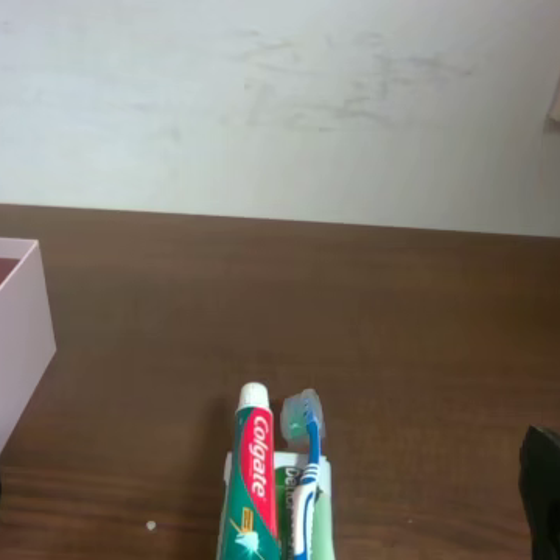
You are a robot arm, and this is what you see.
Query: Estimate the sideways and vertical offset of the toothpaste tube near (x=249, y=526) from the gripper's line of sight.
Result: right: 4 millimetres and down: 115 millimetres
Query: Estimate depth: the toothpaste tube near (x=249, y=526).
Result: 216 millimetres
